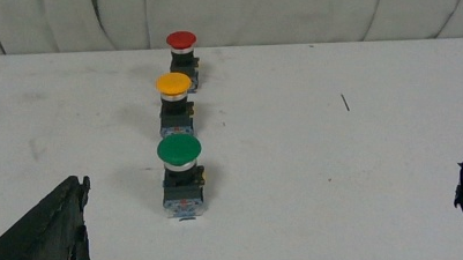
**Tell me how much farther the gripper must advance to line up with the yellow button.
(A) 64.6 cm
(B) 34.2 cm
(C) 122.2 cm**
B

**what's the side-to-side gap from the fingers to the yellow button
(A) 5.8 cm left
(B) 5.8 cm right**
A

